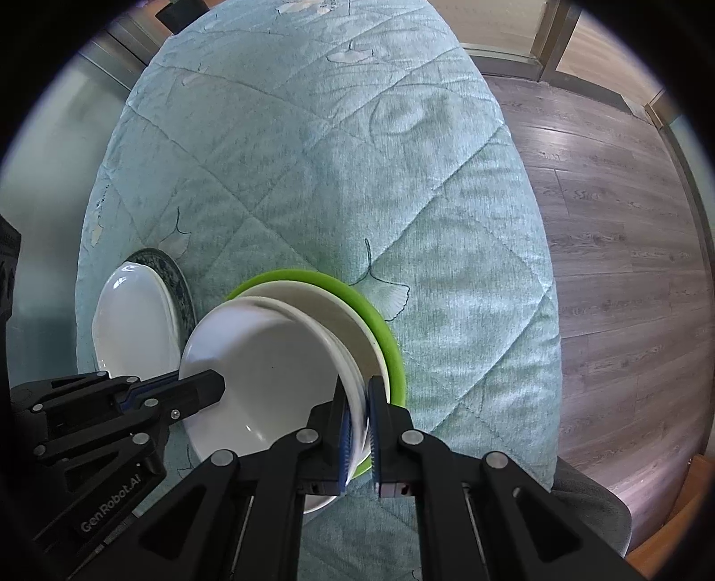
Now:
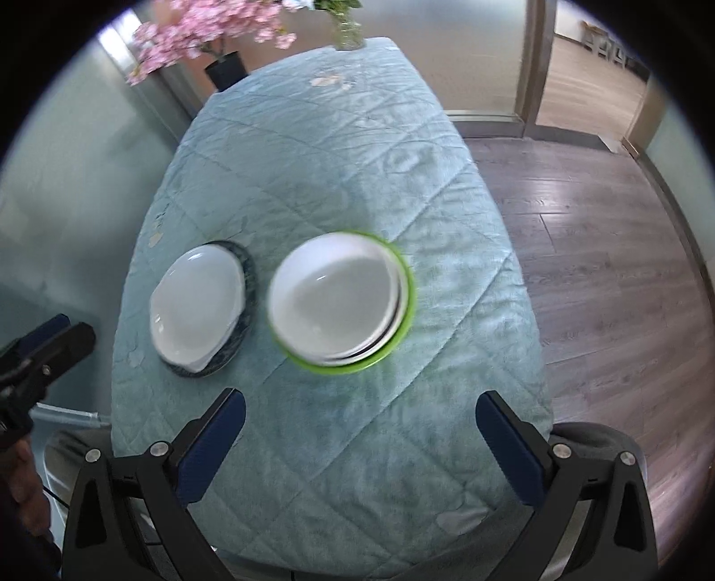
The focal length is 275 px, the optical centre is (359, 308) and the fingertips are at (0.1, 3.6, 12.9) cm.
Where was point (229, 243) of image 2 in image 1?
[159, 253]
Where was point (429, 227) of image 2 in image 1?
[436, 236]
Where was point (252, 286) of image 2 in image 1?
[189, 321]
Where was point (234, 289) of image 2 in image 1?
[167, 331]
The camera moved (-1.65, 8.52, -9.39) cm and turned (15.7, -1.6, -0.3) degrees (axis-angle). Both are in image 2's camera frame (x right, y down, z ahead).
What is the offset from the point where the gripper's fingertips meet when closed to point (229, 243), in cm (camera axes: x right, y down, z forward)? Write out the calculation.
In image 1: (159, 253)
Lens distortion: significant, but it mostly cancels in the depth
With the camera's turn undone = (159, 253) rotated by (-15.7, 1.6, 0.3) degrees = (174, 328)
Shift in y = 328 - 243 = 85 px
Pixels from centre = 328 - 308 = 20 px
Depth = (focal length * move down - pixels from centre * move ahead) / shift = (275 * 8.52 - 20 * (-9.39)) / 85 = (2343 - (-187.8)) / 85 = 2530.8 / 85 = 29.8 cm
Right of the camera: about -15.8 cm
Down from the camera: about -7.9 cm
From the fingertips = (right, down, depth) - fingertips = (-15.8, -7.9, 29.8) - (0.1, 3.6, 12.9) = (-15.9, -11.5, 16.9) cm
If I closed now, would that point be between the fingertips? no
